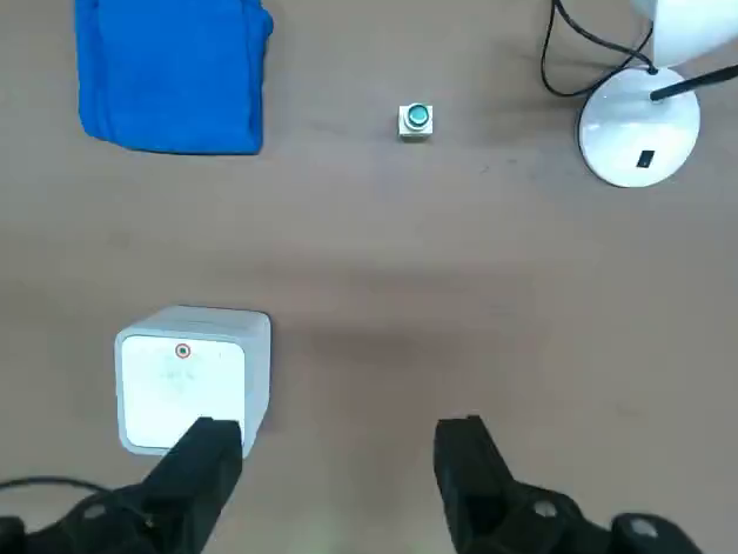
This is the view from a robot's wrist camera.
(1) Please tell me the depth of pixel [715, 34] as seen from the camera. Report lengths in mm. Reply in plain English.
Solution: Pixel [715, 34] appears at a camera distance of 261 mm.
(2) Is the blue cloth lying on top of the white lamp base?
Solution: No, it's lying on the table.
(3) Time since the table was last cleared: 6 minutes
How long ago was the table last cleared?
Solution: The table was last cleared 6 minutes ago.
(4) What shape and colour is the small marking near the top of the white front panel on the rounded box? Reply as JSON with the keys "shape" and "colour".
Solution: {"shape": "circle", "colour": "red"}
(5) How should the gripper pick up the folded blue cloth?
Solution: Pinch it gently by an edge and lift slowly so it stays folded.
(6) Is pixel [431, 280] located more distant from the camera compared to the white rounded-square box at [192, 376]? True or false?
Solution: true
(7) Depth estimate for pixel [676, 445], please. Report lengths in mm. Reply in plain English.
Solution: The estimated depth of pixel [676, 445] from the camera is 625 mm.
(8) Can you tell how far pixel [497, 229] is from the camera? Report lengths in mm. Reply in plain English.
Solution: Measured from the camera, pixel [497, 229] is 573 mm away.
